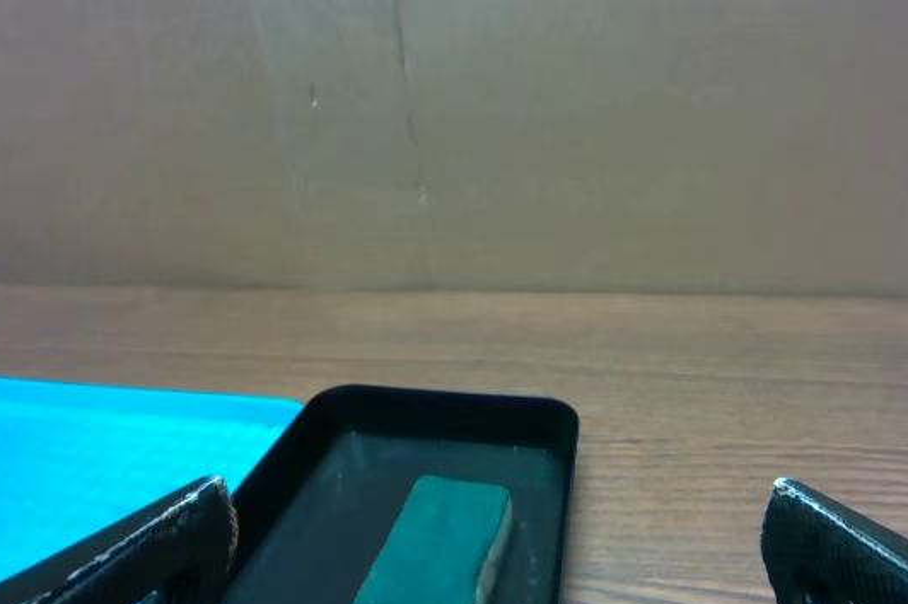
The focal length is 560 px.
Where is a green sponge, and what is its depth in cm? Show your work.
Position in the image: (434, 570)
Edges: (387, 537), (496, 572)
Apparent size = sqrt((496 - 387)^2 + (572 - 537)^2) = 114 px
Real size: about 5.9 cm
Depth = focal length * real size / apparent size = 560 * 5.9 / 114 = 29.0 cm
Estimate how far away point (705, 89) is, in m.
0.51
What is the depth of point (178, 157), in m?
0.64
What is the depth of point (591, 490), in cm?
35.1
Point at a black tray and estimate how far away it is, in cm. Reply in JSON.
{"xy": [372, 435], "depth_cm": 40.9}
